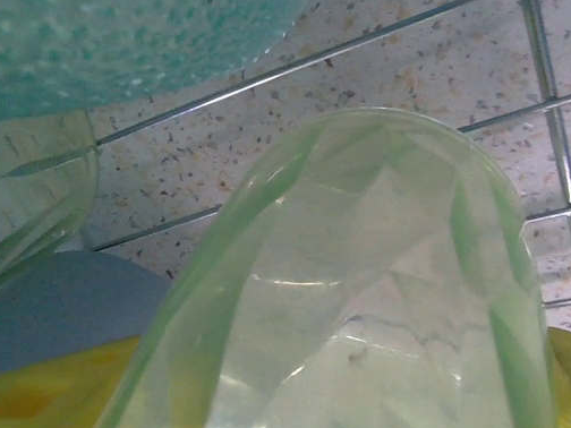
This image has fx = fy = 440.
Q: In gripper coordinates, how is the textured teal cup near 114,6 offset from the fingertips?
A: 25mm to the left / 70mm up / 15mm back
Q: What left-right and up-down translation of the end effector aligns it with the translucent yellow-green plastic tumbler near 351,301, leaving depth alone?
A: 3mm to the right / 28mm up
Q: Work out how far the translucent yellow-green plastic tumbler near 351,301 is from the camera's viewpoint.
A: 68mm
